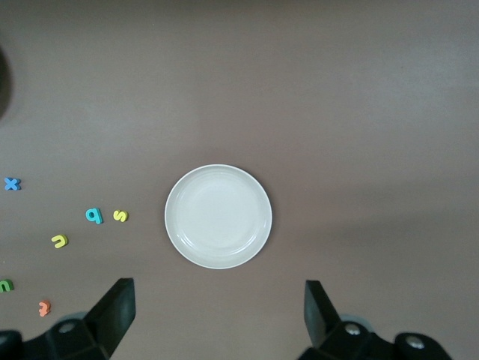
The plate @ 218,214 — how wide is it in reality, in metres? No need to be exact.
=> 0.20 metres.
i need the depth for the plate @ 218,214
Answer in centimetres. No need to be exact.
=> 56 centimetres.
